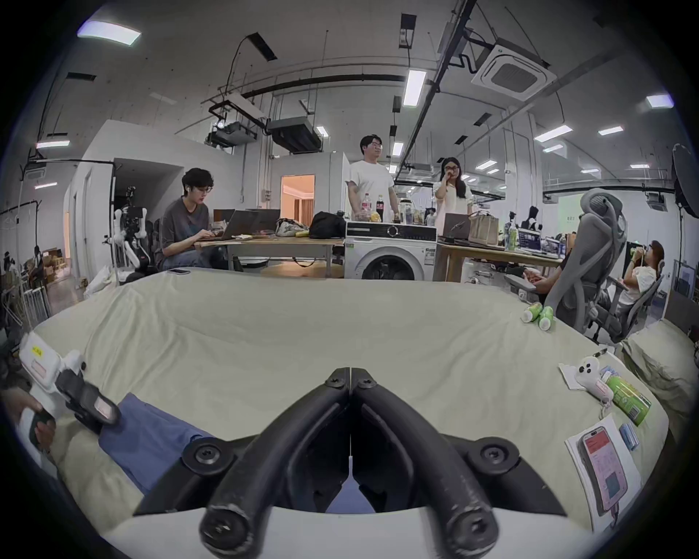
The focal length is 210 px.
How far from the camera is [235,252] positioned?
1.380 metres

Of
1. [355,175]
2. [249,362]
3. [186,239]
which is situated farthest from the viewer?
[355,175]

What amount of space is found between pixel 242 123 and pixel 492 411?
21.860 feet

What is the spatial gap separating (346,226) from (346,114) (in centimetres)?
726.3

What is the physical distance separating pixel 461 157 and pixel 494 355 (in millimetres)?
9187

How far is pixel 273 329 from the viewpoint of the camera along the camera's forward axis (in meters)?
0.468

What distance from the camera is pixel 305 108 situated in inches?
206.87

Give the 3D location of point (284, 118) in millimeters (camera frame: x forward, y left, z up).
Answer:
(5088, 2076, 5165)

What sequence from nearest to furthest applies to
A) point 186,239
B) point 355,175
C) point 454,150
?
point 186,239 < point 355,175 < point 454,150

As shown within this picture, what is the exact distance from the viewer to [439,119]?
547.0 centimetres

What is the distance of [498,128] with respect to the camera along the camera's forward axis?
3.942 m

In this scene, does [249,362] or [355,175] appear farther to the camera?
[355,175]

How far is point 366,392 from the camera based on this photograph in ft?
0.273

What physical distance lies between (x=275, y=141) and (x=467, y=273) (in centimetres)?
570.7

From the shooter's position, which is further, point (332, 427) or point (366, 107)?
point (366, 107)

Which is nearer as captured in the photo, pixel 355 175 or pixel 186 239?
pixel 186 239

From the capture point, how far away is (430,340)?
441 mm

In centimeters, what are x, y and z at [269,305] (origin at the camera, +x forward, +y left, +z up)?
(61.7, 25.1, -8.1)

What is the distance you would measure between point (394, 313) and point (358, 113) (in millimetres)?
8089

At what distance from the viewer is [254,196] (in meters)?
5.380

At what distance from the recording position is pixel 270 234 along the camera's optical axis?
1377 millimetres

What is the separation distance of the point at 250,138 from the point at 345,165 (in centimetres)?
307.0

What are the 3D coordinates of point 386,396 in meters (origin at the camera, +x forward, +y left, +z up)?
(0.078, -0.016, -0.050)
